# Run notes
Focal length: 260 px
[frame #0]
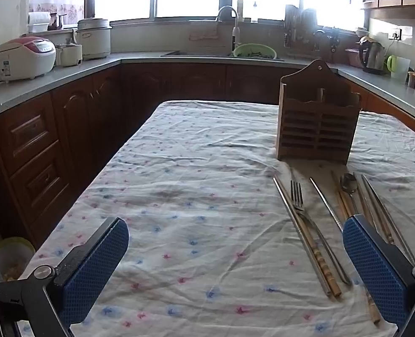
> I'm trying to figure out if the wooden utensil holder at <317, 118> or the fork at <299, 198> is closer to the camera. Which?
The fork
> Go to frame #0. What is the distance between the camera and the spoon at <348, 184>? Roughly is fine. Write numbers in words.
Three hundred seventy-five millimetres
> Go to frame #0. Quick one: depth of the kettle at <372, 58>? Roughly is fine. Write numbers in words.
One thousand three hundred seventy-four millimetres
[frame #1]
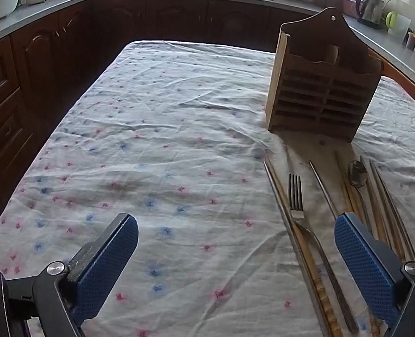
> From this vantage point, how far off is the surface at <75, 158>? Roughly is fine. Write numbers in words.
Two hundred ninety-three millimetres
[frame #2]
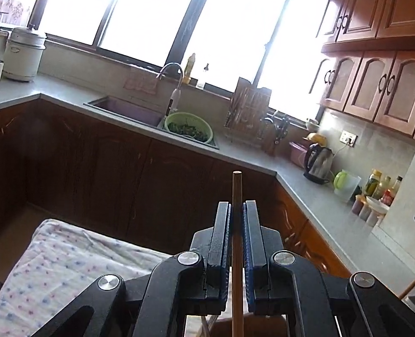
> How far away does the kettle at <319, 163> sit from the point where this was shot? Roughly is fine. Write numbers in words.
One thousand five hundred twenty-one millimetres
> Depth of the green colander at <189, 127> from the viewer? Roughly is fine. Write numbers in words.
One thousand six hundred thirty-eight millimetres
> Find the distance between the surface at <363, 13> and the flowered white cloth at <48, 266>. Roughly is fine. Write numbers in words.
One thousand eight hundred four millimetres
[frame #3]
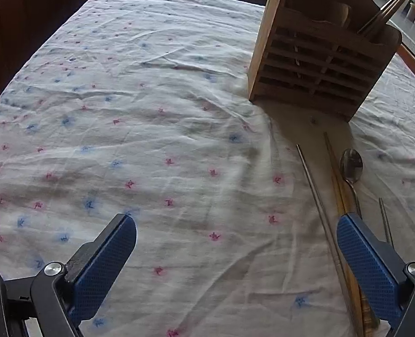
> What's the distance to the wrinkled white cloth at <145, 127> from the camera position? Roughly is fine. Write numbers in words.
Two hundred forty-two millimetres
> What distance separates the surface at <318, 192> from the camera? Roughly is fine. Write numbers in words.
Two hundred twenty-nine millimetres
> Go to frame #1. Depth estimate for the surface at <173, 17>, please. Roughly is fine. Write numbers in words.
One thousand two hundred eighty-nine millimetres
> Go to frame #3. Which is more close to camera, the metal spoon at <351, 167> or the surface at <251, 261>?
The surface at <251, 261>
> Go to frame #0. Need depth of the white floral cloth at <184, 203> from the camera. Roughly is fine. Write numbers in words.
Three hundred sixty-one millimetres
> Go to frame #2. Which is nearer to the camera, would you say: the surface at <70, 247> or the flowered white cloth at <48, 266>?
The flowered white cloth at <48, 266>
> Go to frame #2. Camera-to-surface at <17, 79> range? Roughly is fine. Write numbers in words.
One thousand one hundred ninety-five millimetres
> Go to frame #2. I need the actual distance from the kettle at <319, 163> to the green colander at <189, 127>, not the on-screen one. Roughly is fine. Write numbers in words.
Eight hundred fifty-three millimetres
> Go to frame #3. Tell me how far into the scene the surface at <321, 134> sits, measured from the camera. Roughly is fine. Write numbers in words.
Two hundred seventy-seven millimetres
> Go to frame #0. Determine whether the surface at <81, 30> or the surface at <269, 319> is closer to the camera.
The surface at <269, 319>
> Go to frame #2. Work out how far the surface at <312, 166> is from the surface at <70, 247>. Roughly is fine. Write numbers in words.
One thousand four hundred twenty-six millimetres
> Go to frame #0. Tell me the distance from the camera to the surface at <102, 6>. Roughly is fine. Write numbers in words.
Two thousand forty-eight millimetres
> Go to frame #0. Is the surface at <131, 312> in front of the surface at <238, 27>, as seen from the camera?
Yes
